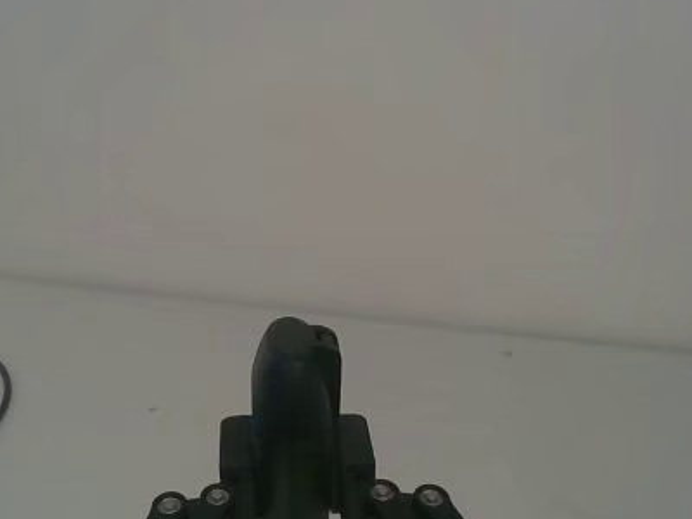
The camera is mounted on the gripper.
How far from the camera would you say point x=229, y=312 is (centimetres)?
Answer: ~56.2 centimetres
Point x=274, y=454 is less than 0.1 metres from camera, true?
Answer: Nope
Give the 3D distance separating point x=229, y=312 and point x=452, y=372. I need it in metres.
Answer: ~0.187 metres
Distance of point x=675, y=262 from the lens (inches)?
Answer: ~21.1 inches
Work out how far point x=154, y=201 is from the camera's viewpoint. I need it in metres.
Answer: ~0.563 metres
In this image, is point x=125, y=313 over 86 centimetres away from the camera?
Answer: Nope
